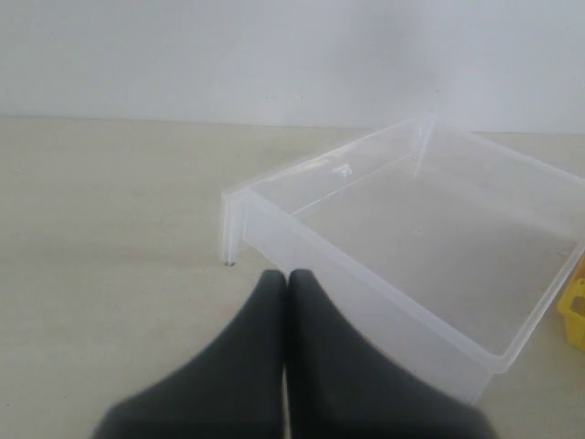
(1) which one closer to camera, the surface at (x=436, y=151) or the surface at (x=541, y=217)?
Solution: surface at (x=541, y=217)
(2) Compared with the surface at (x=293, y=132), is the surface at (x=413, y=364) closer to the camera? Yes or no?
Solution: Yes.
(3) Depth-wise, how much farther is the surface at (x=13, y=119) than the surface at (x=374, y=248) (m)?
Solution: 0.146
